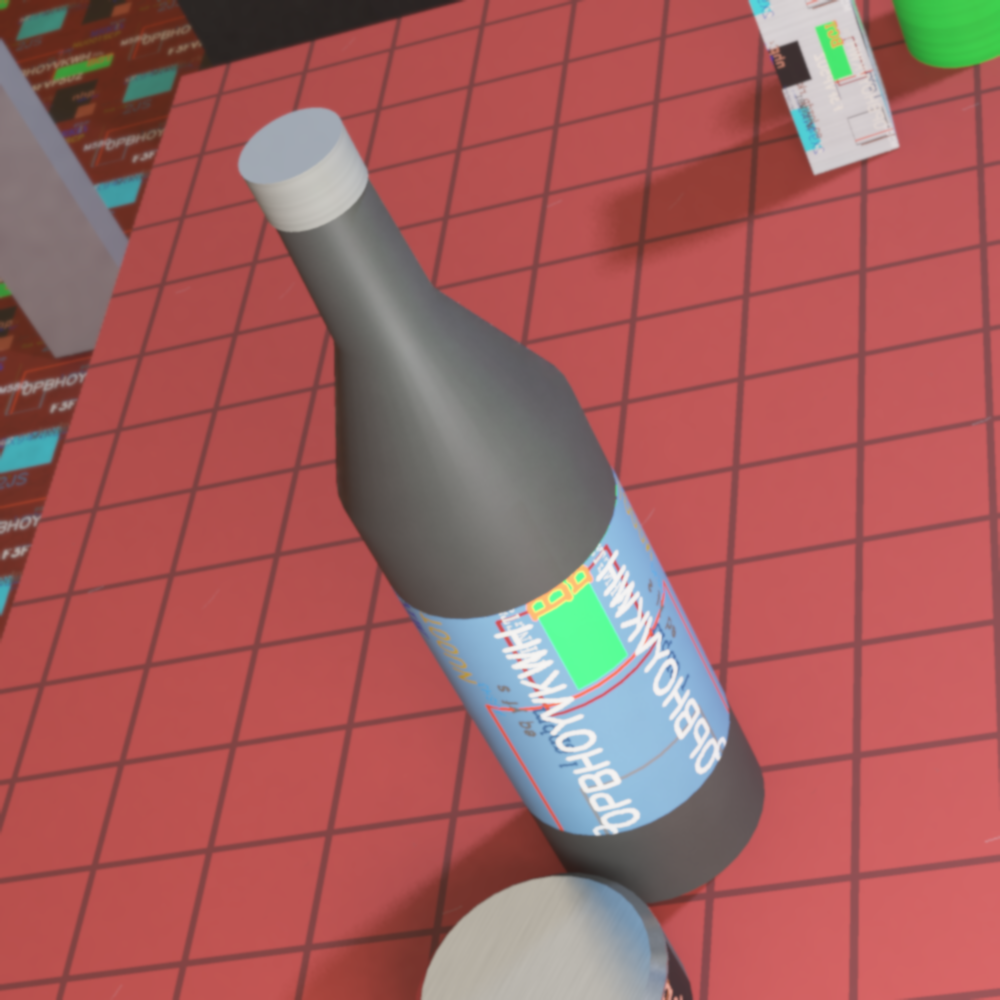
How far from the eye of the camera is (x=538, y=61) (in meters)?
1.19

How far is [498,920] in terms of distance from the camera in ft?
2.62

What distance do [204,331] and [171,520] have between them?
12.2 cm

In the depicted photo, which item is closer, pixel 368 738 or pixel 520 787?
pixel 520 787

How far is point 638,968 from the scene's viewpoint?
2.509 feet

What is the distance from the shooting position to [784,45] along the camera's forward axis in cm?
100.9

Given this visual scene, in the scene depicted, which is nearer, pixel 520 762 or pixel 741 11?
pixel 520 762

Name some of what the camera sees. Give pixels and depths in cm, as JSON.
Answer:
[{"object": "bottle", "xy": [511, 543], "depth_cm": 70.9}]

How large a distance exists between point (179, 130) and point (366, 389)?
61.8 cm

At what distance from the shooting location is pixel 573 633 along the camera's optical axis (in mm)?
737

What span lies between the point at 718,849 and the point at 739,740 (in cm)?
3.6

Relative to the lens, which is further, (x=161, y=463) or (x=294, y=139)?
(x=161, y=463)

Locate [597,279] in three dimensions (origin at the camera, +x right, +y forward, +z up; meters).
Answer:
(0.042, 1.062, 0.094)

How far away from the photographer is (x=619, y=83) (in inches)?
45.51

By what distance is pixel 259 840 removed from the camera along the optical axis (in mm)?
911

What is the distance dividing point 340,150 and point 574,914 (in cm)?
27.1

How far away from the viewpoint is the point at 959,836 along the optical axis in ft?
2.61

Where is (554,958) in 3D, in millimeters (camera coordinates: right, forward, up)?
(17, 779, -144)
